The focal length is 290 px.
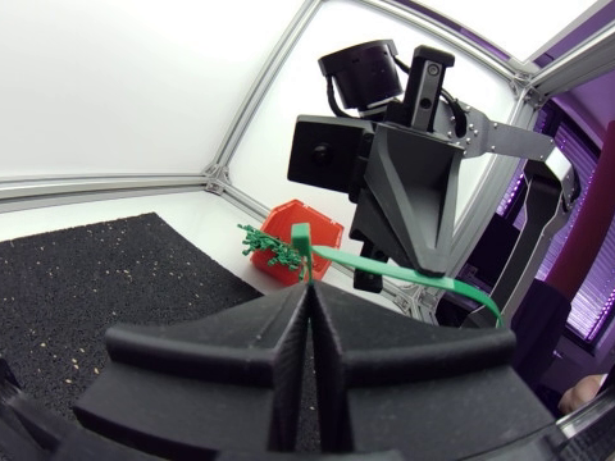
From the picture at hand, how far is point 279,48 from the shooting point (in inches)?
29.27

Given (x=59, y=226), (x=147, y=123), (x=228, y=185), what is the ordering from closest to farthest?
1. (x=59, y=226)
2. (x=147, y=123)
3. (x=228, y=185)

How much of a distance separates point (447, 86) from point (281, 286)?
69.4 centimetres

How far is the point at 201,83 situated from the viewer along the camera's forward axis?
23.21 inches

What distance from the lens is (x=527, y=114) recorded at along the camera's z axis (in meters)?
0.615

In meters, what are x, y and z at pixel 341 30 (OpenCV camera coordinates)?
(0.103, -0.601, 0.721)

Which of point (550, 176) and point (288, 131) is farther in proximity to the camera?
point (288, 131)

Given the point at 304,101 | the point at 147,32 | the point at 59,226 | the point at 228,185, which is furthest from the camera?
the point at 228,185

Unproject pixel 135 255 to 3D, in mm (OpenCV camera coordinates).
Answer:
(-248, 40, 367)

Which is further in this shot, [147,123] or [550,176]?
[147,123]

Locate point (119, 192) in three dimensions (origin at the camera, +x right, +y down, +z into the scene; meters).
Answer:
(-0.377, -0.069, 0.492)

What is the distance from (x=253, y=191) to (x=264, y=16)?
0.520m

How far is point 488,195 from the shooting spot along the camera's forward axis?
694 millimetres

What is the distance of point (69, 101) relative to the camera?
1.016 feet

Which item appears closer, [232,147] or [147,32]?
[147,32]

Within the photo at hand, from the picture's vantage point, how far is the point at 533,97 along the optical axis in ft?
1.915

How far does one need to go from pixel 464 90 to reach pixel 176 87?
29.77 inches

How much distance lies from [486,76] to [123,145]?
0.954 m

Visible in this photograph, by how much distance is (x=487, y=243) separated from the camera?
1673 millimetres

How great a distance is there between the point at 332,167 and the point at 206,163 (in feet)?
2.269

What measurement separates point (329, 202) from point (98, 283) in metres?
0.650

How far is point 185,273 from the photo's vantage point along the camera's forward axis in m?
0.405

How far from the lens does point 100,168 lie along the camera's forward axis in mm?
455
